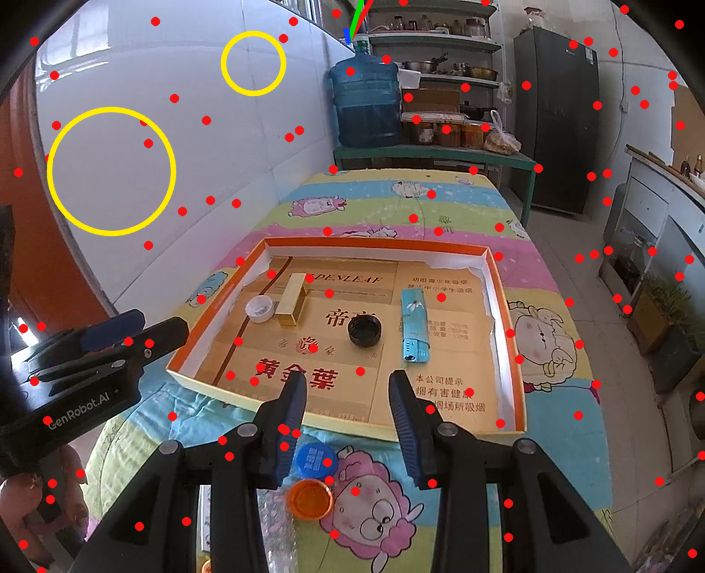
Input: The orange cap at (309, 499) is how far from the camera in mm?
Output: Estimated at 150 mm.
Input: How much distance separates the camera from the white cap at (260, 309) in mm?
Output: Somewhere near 276 mm.
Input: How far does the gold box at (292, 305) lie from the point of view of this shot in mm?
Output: It's 265 mm away.
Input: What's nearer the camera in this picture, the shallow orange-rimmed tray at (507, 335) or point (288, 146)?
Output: The shallow orange-rimmed tray at (507, 335), it seems.
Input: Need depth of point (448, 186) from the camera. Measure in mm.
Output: Depth: 553 mm.
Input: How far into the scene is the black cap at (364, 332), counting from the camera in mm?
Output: That's 244 mm.
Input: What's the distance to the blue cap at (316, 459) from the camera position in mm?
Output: 165 mm from the camera.
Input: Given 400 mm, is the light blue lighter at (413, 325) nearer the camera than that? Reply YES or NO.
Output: YES
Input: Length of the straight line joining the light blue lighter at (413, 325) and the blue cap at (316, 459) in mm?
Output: They're about 142 mm apart.
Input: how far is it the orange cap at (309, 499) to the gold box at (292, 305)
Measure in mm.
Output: It's about 179 mm.
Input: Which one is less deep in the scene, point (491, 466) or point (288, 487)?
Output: Should be point (491, 466).
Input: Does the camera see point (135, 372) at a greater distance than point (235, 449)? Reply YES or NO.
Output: YES
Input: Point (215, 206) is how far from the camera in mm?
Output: About 382 mm from the camera.
